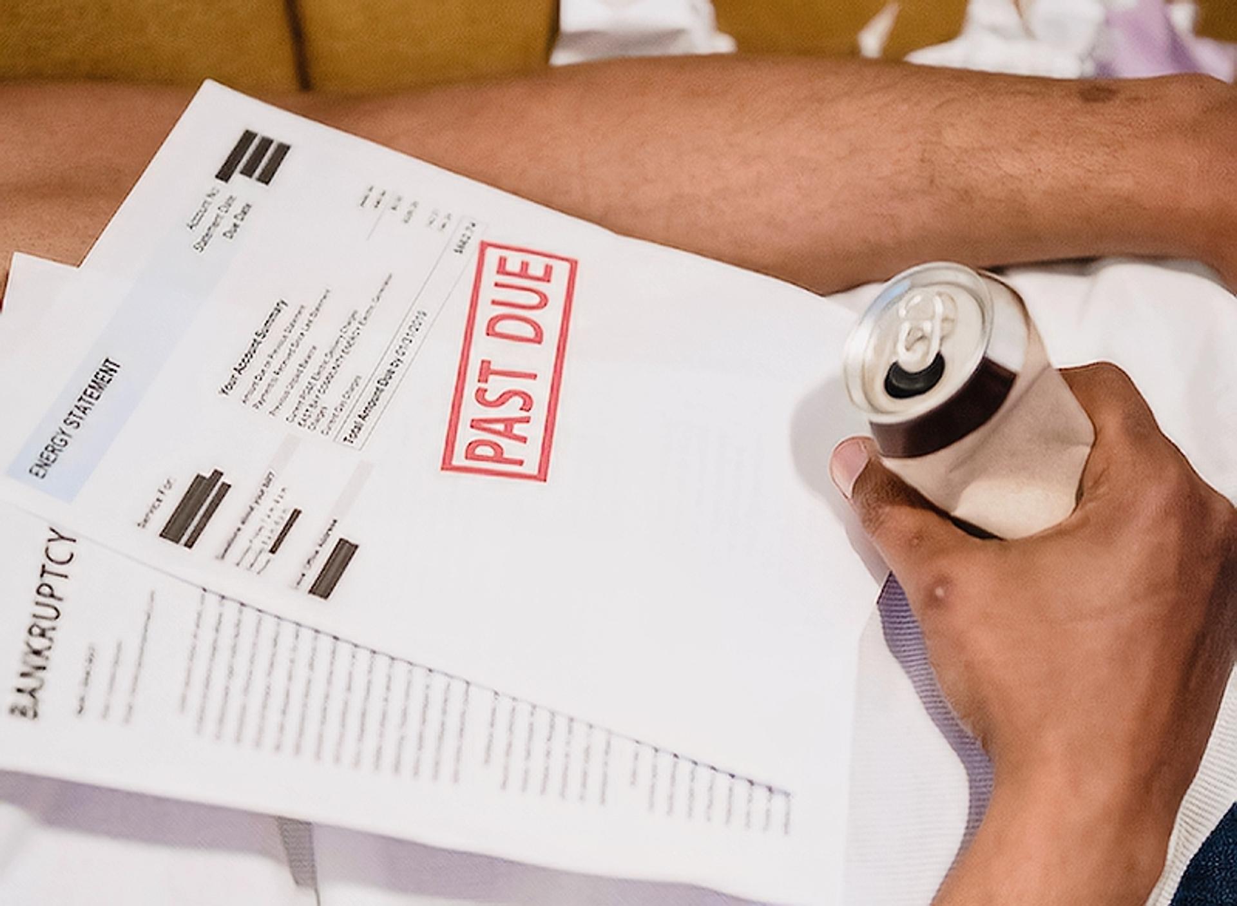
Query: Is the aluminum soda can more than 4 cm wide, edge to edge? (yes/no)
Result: yes
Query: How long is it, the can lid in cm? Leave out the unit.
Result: 5.6
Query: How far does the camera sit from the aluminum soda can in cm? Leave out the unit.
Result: 53.7
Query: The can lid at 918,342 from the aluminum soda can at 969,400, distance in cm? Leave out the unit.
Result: 2.7
